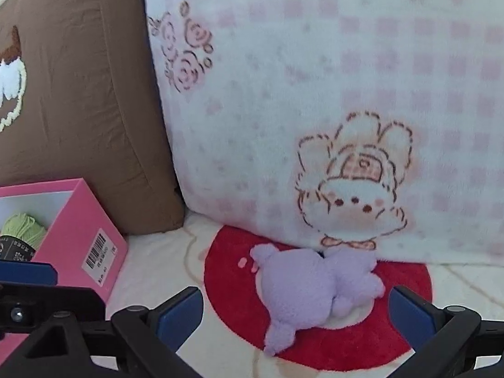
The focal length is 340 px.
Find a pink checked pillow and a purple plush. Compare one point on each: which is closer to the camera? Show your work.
Pink checked pillow: pixel (434, 79), depth ≈ 22.1 cm
Purple plush: pixel (306, 288), depth ≈ 27.3 cm
Depths: 22.1 < 27.3
Answer: pink checked pillow
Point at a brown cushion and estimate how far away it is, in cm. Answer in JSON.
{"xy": [62, 63], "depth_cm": 26.0}
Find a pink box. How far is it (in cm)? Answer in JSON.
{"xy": [82, 245], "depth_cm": 28.7}
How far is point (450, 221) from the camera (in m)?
0.281
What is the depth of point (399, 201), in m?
0.282
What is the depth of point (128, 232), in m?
0.376
